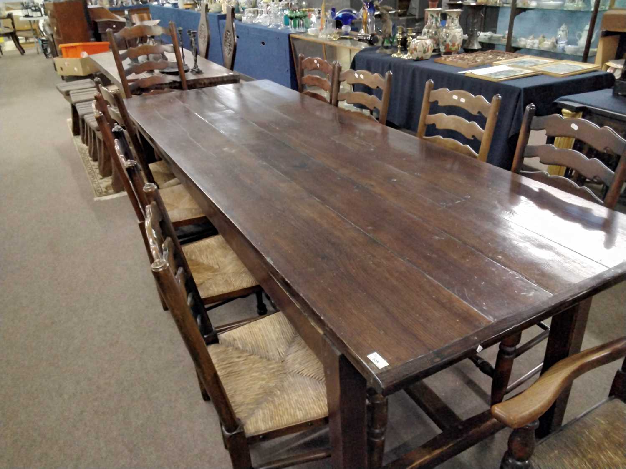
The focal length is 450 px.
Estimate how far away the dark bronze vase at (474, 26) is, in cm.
332.6
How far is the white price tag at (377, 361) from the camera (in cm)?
76.0
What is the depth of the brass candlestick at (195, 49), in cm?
315.2
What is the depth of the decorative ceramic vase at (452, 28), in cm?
323.2
